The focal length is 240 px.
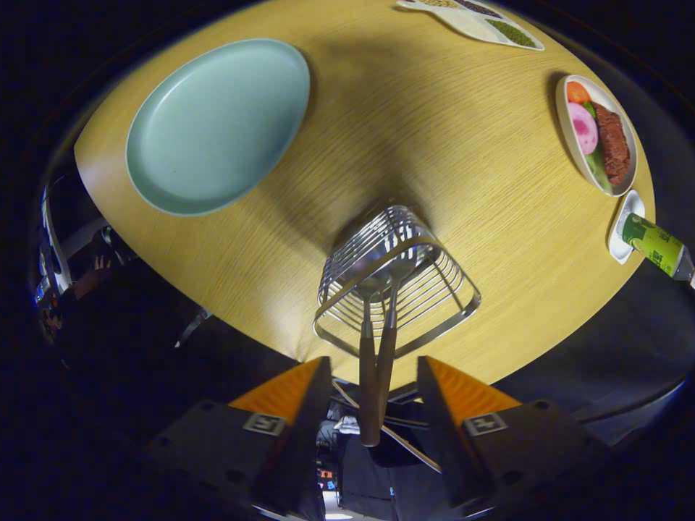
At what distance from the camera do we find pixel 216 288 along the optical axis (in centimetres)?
25.6

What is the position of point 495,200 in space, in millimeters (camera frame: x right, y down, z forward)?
(145, -71, 197)

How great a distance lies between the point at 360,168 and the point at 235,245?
0.151 meters

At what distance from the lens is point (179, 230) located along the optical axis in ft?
0.720

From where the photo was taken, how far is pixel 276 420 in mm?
63

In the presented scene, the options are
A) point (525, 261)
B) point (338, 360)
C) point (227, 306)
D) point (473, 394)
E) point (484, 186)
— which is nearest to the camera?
point (473, 394)

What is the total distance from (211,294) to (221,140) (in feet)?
0.667

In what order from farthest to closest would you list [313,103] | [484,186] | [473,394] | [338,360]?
[338,360], [484,186], [313,103], [473,394]

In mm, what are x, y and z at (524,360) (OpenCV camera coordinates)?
(360, 240, 348)

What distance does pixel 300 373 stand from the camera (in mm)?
113

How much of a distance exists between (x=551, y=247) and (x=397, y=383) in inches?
13.54

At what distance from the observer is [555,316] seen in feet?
0.918

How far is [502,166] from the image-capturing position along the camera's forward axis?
7.04 inches

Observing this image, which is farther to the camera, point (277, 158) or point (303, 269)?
point (303, 269)

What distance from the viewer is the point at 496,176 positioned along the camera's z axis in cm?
18.5

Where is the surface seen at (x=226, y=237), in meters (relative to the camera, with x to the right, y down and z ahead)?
(-0.127, -0.028, 0.225)

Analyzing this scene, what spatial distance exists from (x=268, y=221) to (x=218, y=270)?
0.307ft

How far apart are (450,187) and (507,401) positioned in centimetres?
19.9

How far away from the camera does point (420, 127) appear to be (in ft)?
0.558

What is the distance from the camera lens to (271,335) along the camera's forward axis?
0.290 meters

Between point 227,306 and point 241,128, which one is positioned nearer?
point 241,128

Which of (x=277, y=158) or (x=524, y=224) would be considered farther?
(x=524, y=224)

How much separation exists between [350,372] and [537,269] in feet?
1.041
